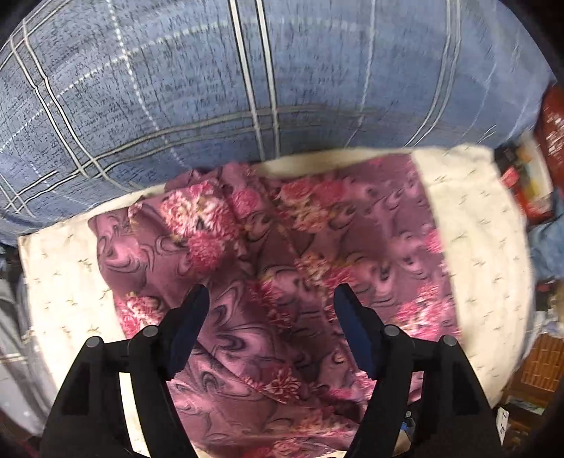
[request] In this picture, how far from the camera is pixel column 307, row 127 in mm?
[reply] 175 mm
[request] In this picture, how far from the camera is pixel column 338, row 76 in mm?
[reply] 125 mm
[request] Does pixel column 379, row 122 or pixel column 93, row 262 sit farther from the camera?
[reply] pixel column 93, row 262
[request] the depth at pixel column 343, row 111 in mm?
[reply] 158 mm
[request] Distance of pixel column 343, row 111 relative to pixel column 379, row 122 in mm?
[reply] 45 mm
[request] How far is pixel column 412, row 240 from me, looking through this camera in mm?
[reply] 183 mm
[request] What distance separates pixel column 298, row 104 from the camera in mm?
[reply] 147 mm
